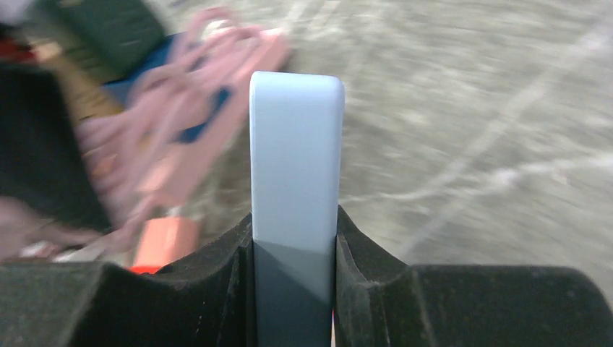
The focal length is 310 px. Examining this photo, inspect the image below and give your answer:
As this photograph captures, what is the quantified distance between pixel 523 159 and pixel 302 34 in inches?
9.78

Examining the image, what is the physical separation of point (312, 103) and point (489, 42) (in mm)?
231

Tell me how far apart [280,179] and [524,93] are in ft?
0.71

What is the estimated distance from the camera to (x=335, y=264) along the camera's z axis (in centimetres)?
10.4

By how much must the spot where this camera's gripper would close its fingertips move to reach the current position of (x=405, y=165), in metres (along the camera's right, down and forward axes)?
(0.077, -0.023, 0.091)

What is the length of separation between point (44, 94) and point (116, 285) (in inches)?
5.94

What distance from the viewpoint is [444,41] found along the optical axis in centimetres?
26.8

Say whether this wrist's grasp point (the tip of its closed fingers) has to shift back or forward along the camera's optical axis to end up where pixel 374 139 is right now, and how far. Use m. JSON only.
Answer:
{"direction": "forward", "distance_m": 0.110}

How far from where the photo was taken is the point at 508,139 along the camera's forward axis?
0.713ft

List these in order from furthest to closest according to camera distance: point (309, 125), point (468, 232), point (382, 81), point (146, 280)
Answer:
point (382, 81), point (468, 232), point (309, 125), point (146, 280)

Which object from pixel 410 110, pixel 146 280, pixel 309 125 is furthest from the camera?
pixel 410 110

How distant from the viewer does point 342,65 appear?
0.30 metres

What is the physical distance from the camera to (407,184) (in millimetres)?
234

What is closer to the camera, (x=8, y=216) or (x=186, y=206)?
(x=8, y=216)

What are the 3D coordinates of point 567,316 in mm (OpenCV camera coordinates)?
(24, 14, 30)

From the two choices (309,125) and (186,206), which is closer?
(309,125)

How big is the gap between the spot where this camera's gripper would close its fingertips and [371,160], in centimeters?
12.0

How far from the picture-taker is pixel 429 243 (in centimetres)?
21.3

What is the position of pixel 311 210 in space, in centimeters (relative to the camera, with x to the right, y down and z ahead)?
(0.0, 1.2, 9.7)

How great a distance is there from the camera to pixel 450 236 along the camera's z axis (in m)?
0.21

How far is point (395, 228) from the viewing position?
0.23 metres

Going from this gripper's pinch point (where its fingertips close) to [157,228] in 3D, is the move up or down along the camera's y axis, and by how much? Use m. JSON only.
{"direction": "down", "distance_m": 0.028}

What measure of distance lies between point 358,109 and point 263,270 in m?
0.20

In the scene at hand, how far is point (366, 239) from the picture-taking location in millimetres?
98

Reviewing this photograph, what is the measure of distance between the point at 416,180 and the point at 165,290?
0.700 ft

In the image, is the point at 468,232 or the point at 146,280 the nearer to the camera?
the point at 146,280

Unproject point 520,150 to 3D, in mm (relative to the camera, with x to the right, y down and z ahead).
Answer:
(142, -15, 212)
